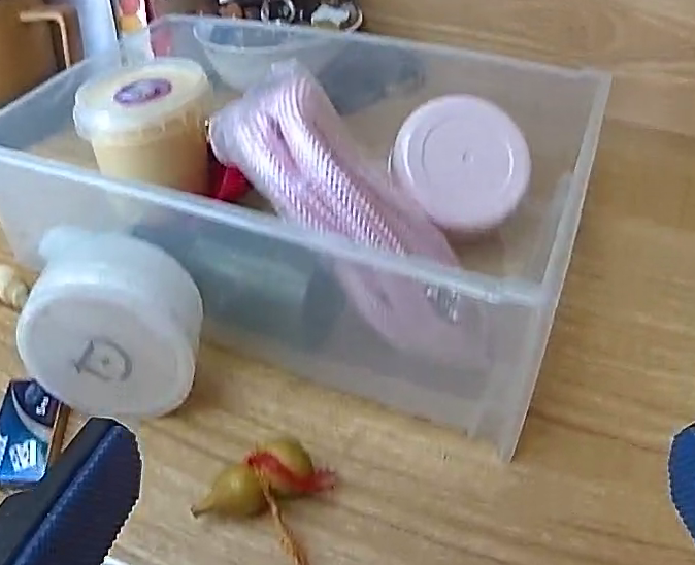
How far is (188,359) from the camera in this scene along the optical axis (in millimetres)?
207

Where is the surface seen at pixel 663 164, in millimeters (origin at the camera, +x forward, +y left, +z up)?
(350, -192, 71)

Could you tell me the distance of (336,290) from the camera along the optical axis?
194 millimetres

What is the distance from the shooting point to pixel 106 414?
0.222m

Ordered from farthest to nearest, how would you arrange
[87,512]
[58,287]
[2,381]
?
[2,381], [58,287], [87,512]

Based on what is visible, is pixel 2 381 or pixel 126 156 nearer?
pixel 2 381

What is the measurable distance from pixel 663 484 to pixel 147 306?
18.5 cm

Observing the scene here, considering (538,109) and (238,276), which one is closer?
(238,276)

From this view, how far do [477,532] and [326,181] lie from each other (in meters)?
0.120

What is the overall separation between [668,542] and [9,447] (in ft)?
0.765

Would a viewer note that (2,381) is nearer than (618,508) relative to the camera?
No

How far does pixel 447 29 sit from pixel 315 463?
0.310 metres

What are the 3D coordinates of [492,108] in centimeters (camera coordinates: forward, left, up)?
(26.7, -6.3, 7.6)

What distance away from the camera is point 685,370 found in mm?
234

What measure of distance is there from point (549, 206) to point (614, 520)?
0.172 metres

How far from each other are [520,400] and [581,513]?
0.161 ft

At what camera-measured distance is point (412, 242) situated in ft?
0.675

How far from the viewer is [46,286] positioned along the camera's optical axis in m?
0.193

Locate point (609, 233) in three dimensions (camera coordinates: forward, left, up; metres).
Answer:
(0.303, -0.133, 0.024)

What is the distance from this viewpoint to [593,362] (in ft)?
0.791

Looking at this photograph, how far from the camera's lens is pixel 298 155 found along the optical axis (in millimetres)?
190

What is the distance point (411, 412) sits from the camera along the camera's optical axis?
0.733ft

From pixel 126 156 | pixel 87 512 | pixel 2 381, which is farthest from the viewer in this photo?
pixel 126 156
